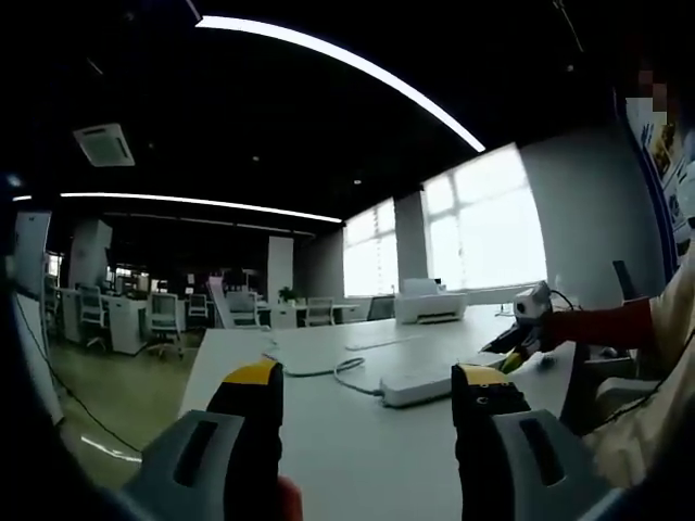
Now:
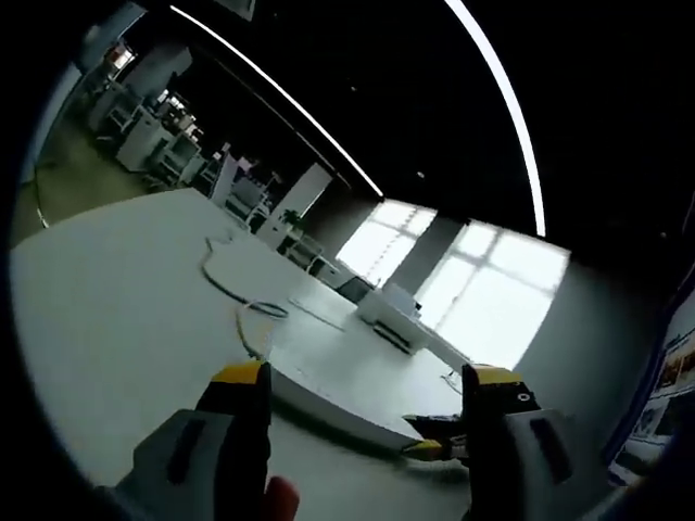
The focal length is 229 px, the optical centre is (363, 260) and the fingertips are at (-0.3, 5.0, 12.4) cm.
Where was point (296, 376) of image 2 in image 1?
[412, 382]
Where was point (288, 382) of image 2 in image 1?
[412, 390]
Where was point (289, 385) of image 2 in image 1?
[414, 391]
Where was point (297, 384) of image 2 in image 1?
[417, 387]
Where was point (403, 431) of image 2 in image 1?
[489, 361]
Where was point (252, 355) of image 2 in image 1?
[376, 394]
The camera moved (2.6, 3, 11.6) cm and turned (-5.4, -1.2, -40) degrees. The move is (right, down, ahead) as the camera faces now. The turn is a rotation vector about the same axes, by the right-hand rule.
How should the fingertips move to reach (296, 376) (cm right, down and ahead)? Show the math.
Same point in image 1: (412, 382)
Lens distortion: too large to triangulate
Depth: about 21.0 cm
Right of the camera: about -7.0 cm
Down from the camera: about 12.1 cm
From the fingertips = (right, down, depth) - fingertips = (-7.0, 12.1, 21.0) - (-0.3, 5.0, 12.4) = (-6.7, 7.1, 8.6) cm
Between the fingers? no
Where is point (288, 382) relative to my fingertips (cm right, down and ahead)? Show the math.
Same point in image 1: (412, 390)
Lens distortion: too large to triangulate
Depth: about 19.2 cm
Right of the camera: about -7.3 cm
Down from the camera: about 11.9 cm
From the fingertips = (right, down, depth) - fingertips = (-7.3, 11.9, 19.2) - (-0.3, 5.0, 12.4) = (-7.0, 6.9, 6.8) cm
Between the fingers? no
